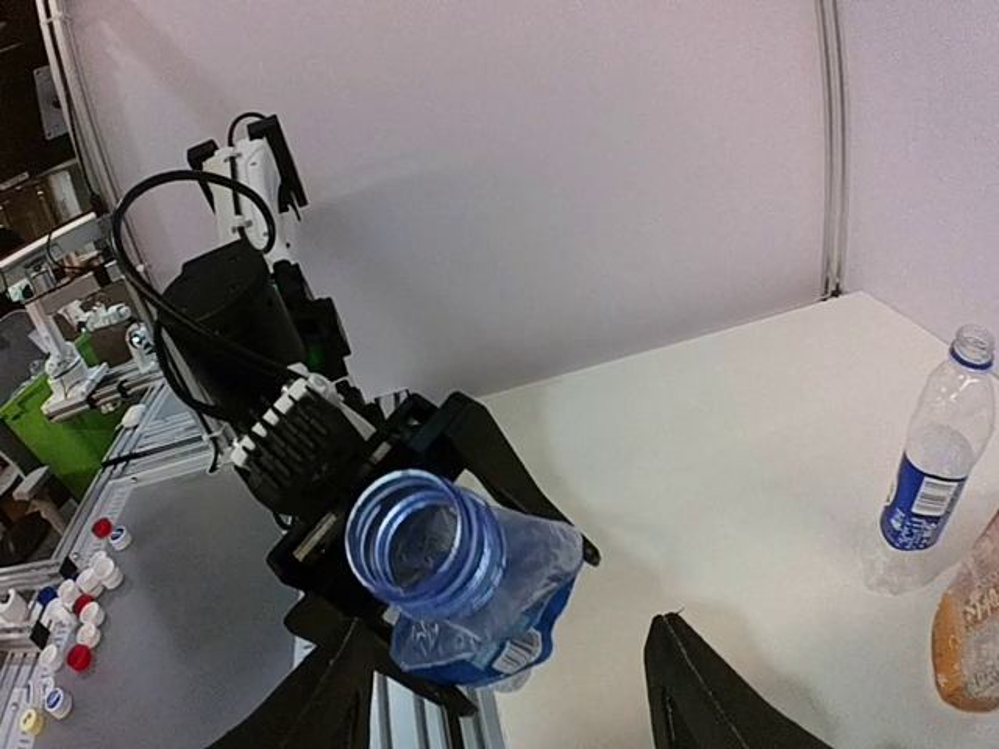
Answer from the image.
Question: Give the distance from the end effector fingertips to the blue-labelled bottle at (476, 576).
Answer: 1.7 centimeters

